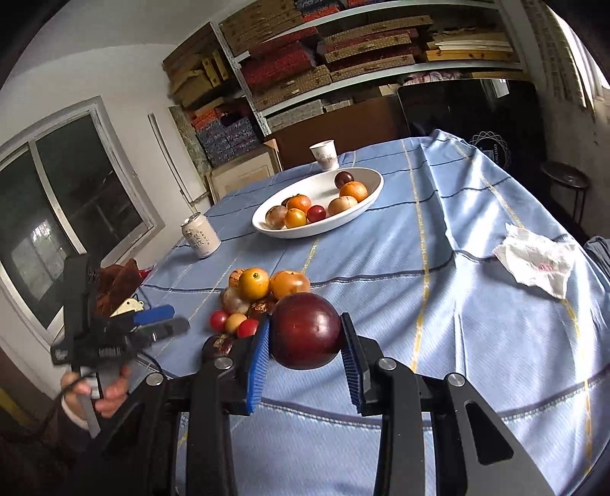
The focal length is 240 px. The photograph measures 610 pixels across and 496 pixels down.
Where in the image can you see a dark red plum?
(305, 331)

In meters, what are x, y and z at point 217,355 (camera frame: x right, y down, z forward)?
(-0.090, 0.095, 0.212)

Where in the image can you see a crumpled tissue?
[537,263]

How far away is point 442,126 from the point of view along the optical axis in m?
1.020

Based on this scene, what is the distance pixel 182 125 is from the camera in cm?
152.3

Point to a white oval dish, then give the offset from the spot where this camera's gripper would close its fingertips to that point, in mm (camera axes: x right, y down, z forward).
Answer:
(365, 206), offset (91, -120, 220)

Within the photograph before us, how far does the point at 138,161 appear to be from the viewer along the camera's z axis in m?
1.241

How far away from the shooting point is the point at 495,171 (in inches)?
11.91

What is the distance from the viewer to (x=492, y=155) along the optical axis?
0.974m

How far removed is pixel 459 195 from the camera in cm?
30.7

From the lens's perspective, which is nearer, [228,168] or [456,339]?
[456,339]

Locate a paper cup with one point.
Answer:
(325, 155)

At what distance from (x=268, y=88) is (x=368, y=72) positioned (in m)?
0.657

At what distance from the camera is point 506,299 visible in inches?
6.19

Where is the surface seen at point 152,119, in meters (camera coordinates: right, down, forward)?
(-1.179, -1.076, 1.272)

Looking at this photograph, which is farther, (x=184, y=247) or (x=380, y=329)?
(x=184, y=247)

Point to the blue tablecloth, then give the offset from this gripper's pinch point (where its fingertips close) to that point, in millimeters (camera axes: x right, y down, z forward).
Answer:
[438,305], offset (114, 3, 50)

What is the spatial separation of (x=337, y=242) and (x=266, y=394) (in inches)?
9.33

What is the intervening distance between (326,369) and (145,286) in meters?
0.560

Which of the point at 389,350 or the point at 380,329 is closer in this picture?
the point at 389,350

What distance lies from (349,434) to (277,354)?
88mm

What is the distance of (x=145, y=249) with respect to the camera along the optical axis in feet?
4.304
